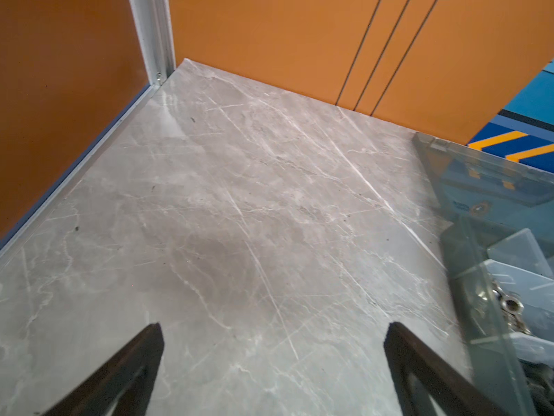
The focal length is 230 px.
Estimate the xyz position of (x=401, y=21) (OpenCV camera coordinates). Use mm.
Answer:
(187, -262, 347)

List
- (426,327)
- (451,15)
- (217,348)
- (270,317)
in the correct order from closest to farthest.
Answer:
1. (217,348)
2. (270,317)
3. (426,327)
4. (451,15)

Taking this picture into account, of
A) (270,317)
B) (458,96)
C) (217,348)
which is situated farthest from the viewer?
(458,96)

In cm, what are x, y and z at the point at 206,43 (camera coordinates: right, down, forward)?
(-12.6, -27.4, 41.1)

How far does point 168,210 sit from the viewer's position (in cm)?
26.5

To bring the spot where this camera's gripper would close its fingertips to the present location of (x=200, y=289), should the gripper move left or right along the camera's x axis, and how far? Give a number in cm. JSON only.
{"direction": "left", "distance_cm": 7.3}

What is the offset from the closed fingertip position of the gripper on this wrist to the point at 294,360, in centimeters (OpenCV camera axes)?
(1.8, 7.9, 11.8)

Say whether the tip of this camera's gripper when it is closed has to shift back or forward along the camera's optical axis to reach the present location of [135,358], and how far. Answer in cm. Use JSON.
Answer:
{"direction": "back", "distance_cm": 1.9}

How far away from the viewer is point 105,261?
224 millimetres

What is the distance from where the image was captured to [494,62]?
0.365m

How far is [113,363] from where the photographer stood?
2.81 inches

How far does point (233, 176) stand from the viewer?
309 millimetres

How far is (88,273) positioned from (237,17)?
15.60 inches

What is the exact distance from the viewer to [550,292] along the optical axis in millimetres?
249

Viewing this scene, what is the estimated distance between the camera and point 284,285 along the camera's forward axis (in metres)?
0.247

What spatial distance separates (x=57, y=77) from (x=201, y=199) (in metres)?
0.219

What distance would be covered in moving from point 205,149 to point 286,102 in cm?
18.8

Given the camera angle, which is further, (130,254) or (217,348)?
(130,254)

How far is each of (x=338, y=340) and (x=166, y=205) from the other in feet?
0.747

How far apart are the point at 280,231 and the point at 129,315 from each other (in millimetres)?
165

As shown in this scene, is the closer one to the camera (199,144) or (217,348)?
(217,348)

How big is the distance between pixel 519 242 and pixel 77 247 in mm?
493

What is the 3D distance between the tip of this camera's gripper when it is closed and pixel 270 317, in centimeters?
14.2

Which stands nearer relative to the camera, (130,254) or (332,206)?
(130,254)

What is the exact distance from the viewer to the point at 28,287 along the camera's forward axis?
0.656 ft

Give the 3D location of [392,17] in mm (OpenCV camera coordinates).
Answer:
(173, -266, 344)

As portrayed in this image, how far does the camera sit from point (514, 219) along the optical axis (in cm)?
37.8
